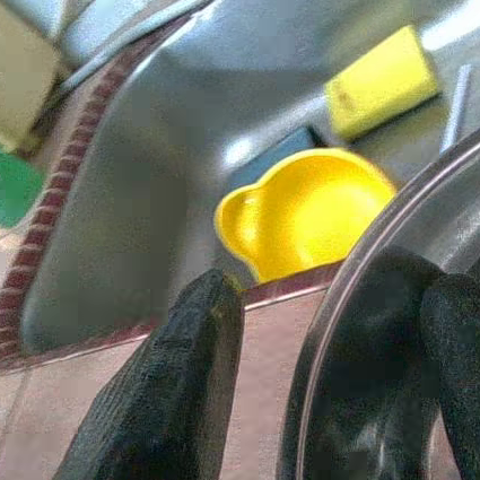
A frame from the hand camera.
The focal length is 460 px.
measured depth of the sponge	15 in
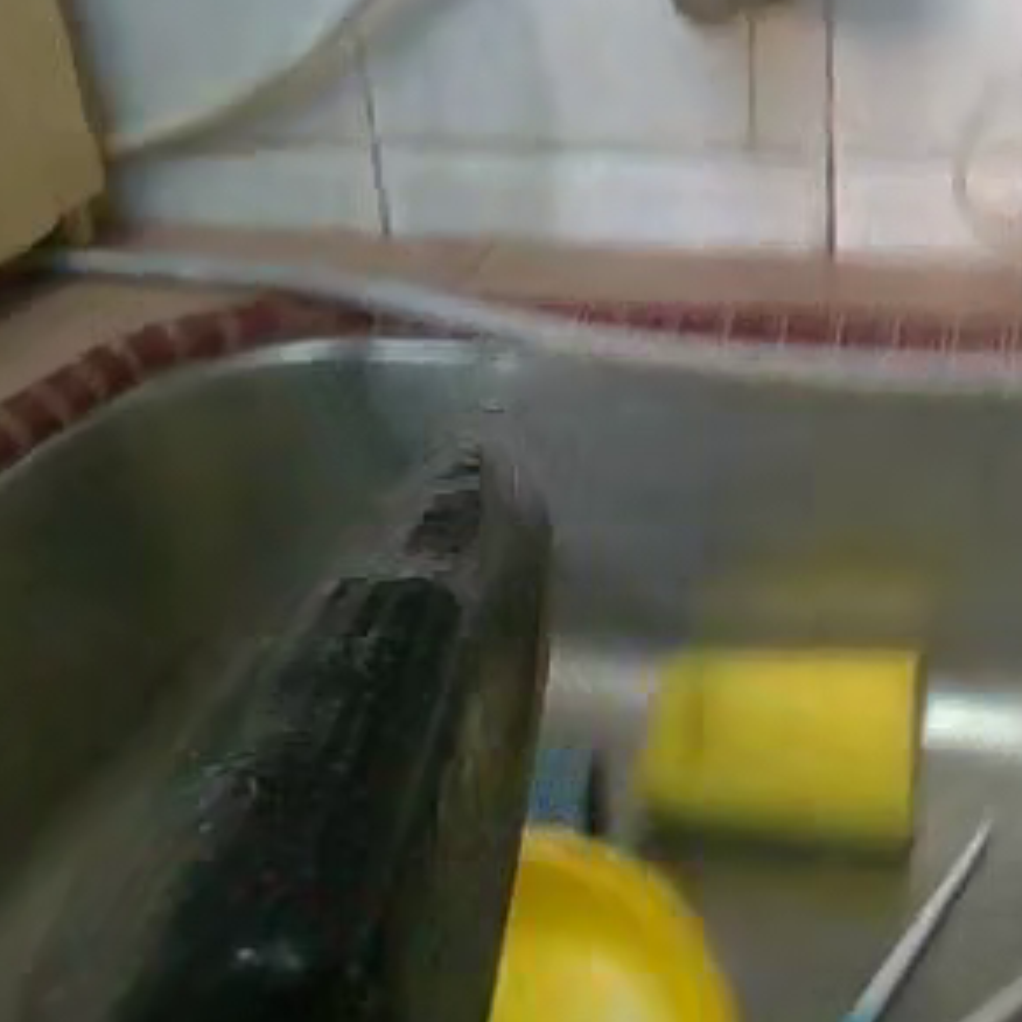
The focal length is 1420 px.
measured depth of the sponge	19 in
